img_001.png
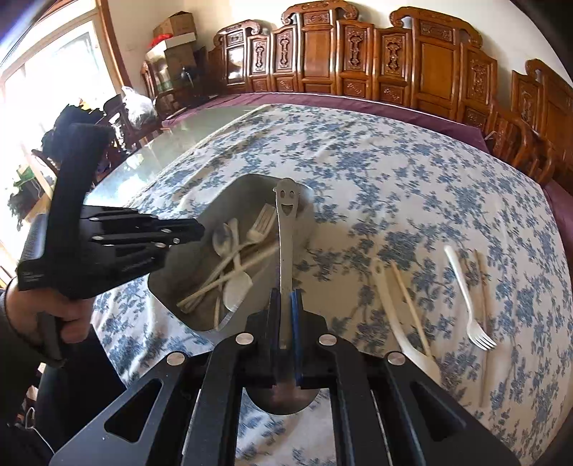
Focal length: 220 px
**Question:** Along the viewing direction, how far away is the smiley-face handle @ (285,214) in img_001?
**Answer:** 0.153 metres

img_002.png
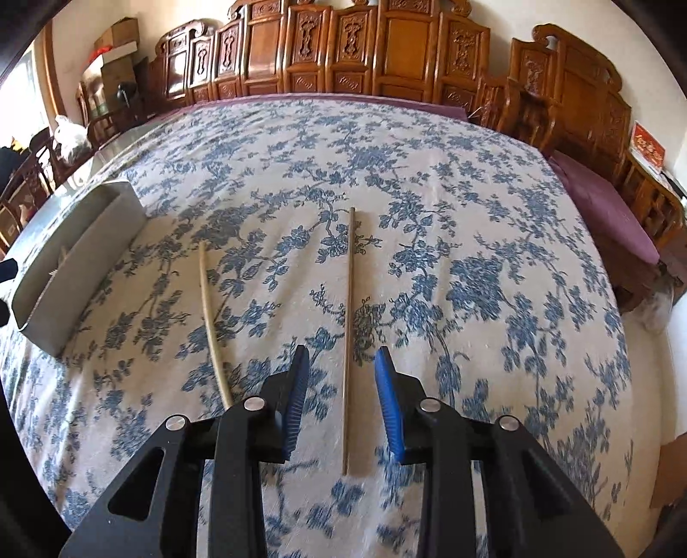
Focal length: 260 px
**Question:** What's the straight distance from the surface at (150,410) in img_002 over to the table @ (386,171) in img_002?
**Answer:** 0.325 metres

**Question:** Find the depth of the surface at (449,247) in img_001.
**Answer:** 0.235 metres

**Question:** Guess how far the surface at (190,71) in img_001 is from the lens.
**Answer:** 1.279 metres

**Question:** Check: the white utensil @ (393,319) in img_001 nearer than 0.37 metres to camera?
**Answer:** yes

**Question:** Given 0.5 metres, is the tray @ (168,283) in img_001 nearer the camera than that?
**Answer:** yes

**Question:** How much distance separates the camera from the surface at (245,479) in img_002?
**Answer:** 0.047 metres

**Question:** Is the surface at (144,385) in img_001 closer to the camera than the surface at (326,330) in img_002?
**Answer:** yes

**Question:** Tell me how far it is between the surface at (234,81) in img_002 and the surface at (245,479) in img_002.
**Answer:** 1.641 metres

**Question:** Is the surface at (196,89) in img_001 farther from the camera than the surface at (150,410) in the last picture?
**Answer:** yes

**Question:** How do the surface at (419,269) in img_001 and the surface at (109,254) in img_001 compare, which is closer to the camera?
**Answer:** the surface at (109,254) in img_001

